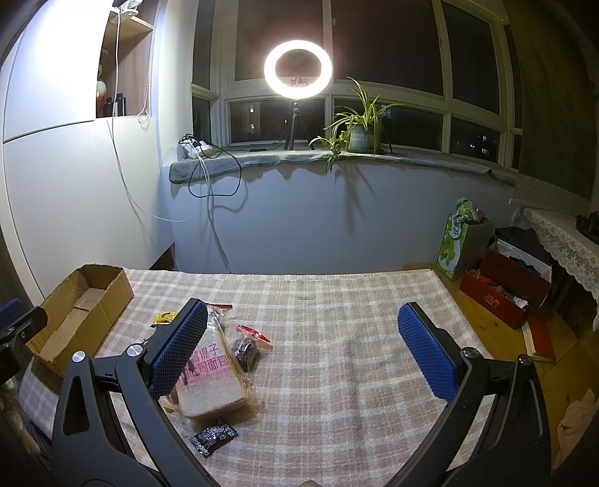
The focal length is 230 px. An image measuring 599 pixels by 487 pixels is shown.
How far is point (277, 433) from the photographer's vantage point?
0.177m

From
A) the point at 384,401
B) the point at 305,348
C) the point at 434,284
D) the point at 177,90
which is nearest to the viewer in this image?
the point at 384,401

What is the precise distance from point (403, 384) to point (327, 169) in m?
0.665

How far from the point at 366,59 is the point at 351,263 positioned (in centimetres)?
134.9

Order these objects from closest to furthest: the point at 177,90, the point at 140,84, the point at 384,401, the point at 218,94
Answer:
the point at 384,401 < the point at 140,84 < the point at 177,90 < the point at 218,94

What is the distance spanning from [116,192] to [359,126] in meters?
0.793

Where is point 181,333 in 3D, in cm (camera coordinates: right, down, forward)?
(-4.9, 4.0, 7.9)

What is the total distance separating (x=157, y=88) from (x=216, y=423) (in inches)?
38.27

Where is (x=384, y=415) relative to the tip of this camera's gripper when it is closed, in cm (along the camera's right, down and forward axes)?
(9.3, 16.4, 5.8)

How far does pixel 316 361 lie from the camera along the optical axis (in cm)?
27.1

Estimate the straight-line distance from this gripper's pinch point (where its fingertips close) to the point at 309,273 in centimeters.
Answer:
78.8

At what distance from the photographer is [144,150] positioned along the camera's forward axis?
620 millimetres

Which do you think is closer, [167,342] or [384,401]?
[167,342]

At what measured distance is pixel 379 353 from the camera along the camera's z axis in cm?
27.4

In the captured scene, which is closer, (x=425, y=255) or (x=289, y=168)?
(x=289, y=168)

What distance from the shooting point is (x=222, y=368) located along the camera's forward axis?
0.208 metres

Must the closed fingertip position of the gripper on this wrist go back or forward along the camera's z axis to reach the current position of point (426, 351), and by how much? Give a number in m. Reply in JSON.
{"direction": "back", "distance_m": 0.053}

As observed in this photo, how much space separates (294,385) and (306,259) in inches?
25.70

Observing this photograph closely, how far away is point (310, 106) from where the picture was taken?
1331 millimetres

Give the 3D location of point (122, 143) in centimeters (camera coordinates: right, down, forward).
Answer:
(-54.1, -28.1, 50.0)

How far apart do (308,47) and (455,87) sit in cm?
129.0

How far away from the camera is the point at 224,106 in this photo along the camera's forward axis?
1.283 metres

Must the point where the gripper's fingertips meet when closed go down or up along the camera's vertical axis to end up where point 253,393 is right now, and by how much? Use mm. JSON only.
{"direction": "down", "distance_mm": 151}

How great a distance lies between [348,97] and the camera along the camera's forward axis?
4.158 feet

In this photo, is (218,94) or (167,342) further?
(218,94)

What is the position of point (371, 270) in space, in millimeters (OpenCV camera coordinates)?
(291, 140, 905)

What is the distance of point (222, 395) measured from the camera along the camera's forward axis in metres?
0.190
